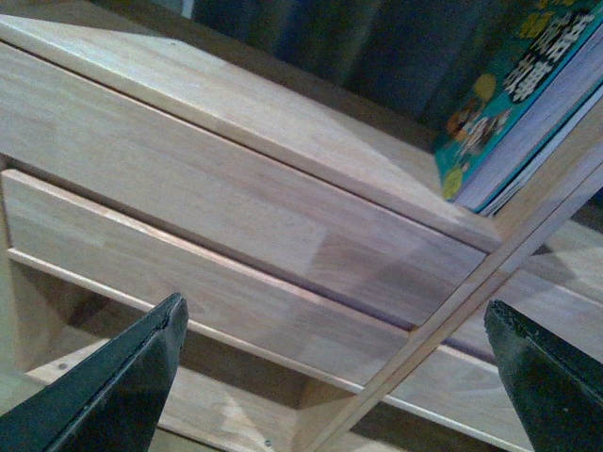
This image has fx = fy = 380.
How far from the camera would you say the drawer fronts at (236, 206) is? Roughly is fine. 16 inches
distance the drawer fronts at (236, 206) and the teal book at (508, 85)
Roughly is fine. 13 inches
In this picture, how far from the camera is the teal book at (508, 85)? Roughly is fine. 16 inches
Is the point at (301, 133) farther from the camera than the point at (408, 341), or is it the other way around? the point at (408, 341)
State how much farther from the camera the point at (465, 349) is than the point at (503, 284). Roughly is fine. 3 inches
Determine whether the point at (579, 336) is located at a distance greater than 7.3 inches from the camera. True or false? true
